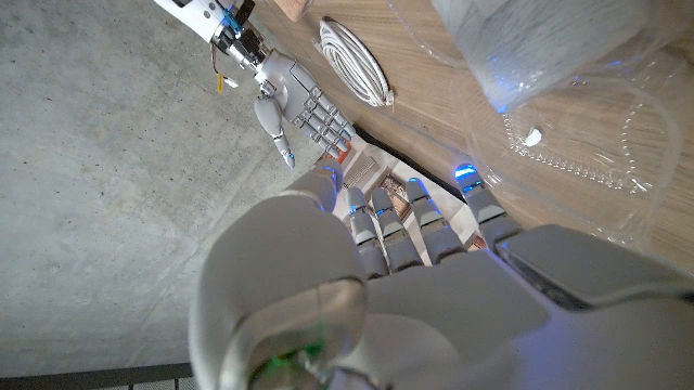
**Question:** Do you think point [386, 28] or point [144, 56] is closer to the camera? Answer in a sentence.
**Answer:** Between point [144, 56] and point [386, 28], the nearer to the camera turns out to be point [386, 28].

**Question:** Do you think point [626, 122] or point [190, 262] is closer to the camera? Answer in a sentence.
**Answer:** Between point [190, 262] and point [626, 122], the nearer to the camera turns out to be point [626, 122].

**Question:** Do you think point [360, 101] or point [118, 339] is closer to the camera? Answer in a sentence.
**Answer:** Between point [118, 339] and point [360, 101], the nearer to the camera turns out to be point [360, 101].

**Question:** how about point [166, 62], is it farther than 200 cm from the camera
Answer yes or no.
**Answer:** No

